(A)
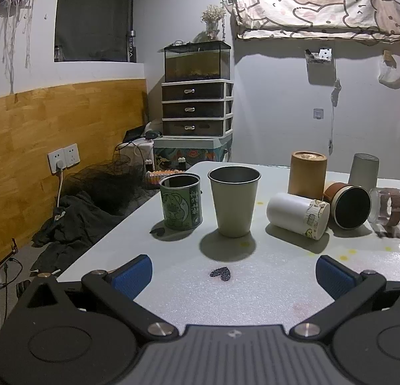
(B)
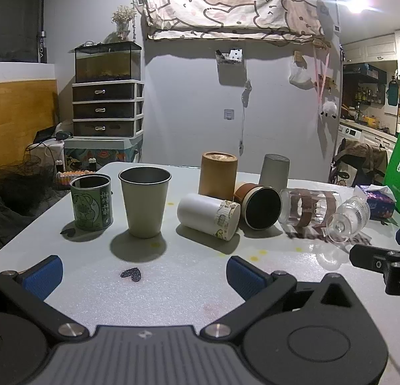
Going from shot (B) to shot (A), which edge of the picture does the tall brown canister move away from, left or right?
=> left
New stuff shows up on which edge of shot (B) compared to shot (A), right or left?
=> right
